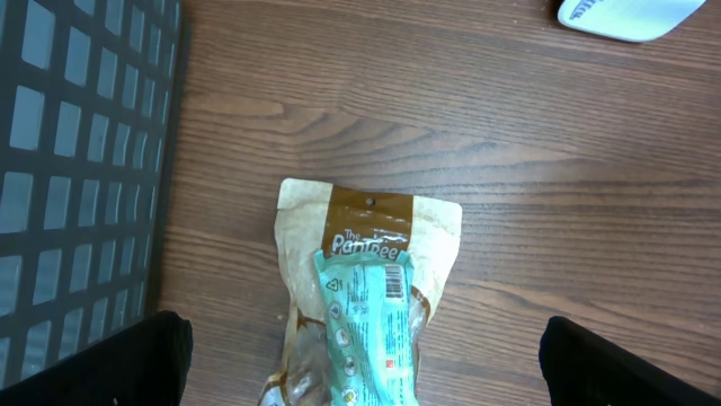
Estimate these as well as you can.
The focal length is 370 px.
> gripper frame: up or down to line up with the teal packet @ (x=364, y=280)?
down
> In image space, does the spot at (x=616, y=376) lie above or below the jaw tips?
below
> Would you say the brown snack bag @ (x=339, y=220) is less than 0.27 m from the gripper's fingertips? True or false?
true
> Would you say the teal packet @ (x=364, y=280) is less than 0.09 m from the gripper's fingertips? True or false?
false
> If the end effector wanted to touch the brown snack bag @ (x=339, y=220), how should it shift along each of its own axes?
left 0.017 m, then down 0.069 m, then forward 0.186 m
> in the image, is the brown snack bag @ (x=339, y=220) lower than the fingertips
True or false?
false
